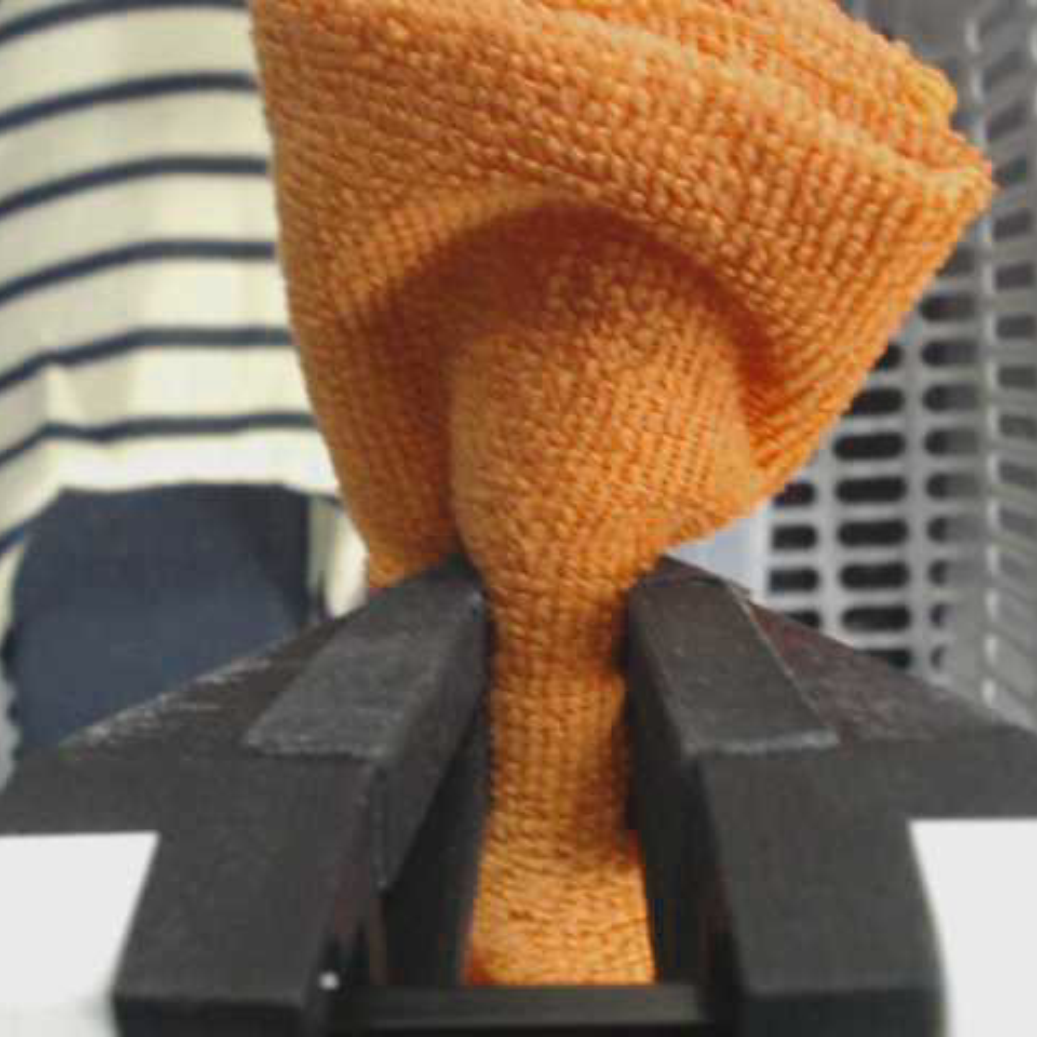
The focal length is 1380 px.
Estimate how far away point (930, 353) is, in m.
0.446
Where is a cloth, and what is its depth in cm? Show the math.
Pixel: (147, 588)
Opposite edges: (14, 622), (312, 609)
Apparent size = √((312 - 14)² + (622 - 609)²) = 298 px
Real size ≈ 7.6 cm
Distance = focal length · real size / apparent size = 1380 · 7.6 / 298 = 35.2 cm
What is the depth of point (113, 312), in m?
0.326
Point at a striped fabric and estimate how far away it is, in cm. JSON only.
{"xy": [124, 357], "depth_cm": 32.4}
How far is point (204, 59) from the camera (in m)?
0.332
